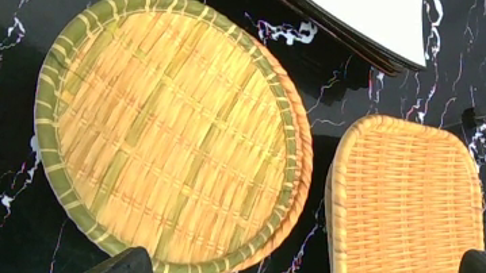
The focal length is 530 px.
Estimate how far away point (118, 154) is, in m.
0.30
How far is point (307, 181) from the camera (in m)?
0.40
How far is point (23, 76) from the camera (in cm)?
30.3
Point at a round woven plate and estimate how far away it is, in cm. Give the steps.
Pixel: (173, 133)
Edges: (49, 52), (292, 225)
Size in the image = sqrt((292 - 49)^2 + (225 - 52)^2) = 298 px
Physical size: about 19.2 cm
Distance = focal length * physical size / size in the image = 530 * 19.2 / 298 = 34.1 cm
